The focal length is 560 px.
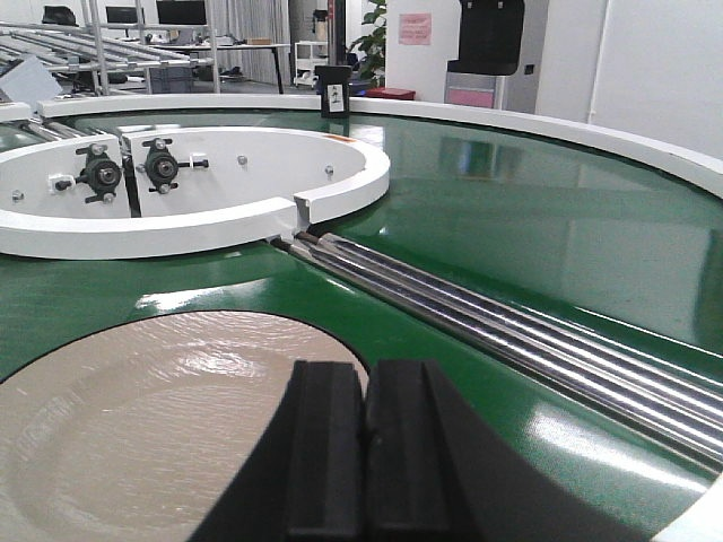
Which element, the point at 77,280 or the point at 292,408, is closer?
the point at 292,408

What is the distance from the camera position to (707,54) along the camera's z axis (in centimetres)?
280.3

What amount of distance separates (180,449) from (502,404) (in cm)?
20.9

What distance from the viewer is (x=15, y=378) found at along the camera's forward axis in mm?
330

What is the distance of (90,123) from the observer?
134.0cm

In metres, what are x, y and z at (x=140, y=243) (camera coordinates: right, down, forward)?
(-0.235, -0.012, 0.600)

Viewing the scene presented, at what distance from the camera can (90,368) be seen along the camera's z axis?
0.36 m

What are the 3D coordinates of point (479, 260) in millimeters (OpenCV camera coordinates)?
(134, 6, 624)

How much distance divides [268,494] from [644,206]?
84.8 cm

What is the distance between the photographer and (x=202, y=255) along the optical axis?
0.62 meters

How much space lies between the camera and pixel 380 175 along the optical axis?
809 mm

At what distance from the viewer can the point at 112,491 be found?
0.29 metres

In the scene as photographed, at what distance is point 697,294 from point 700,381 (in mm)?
163

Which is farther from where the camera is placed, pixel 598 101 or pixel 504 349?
pixel 598 101

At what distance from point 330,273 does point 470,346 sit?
192mm

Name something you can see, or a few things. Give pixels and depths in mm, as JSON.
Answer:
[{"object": "disk", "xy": [148, 419], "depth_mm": 335}]

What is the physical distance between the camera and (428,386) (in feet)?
0.34

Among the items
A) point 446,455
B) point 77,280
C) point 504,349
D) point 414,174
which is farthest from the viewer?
point 414,174
